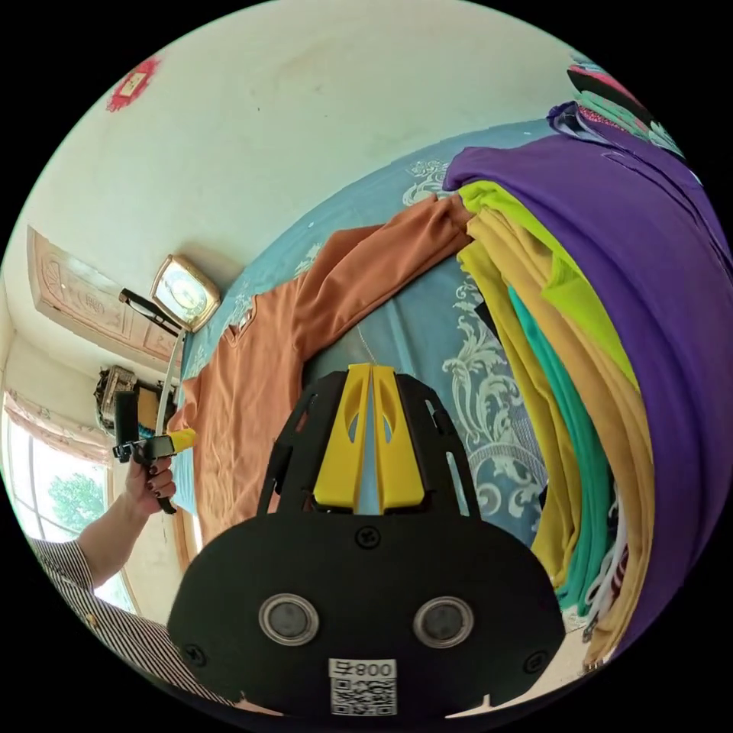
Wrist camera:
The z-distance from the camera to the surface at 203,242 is 25 in.
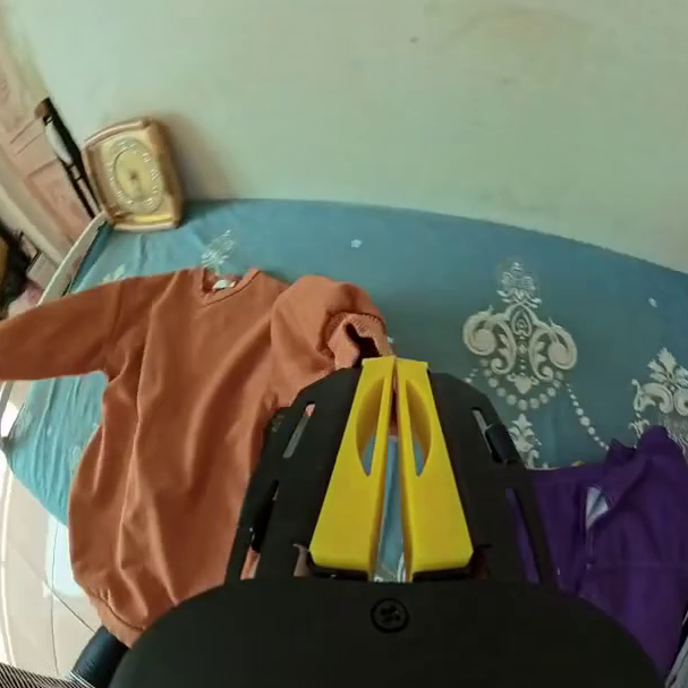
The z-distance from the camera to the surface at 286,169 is 31 in.
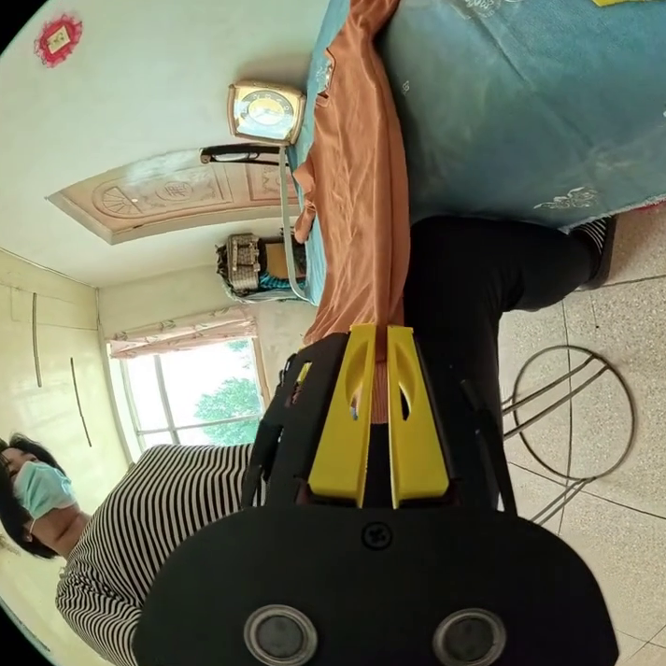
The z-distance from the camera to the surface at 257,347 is 132 in.
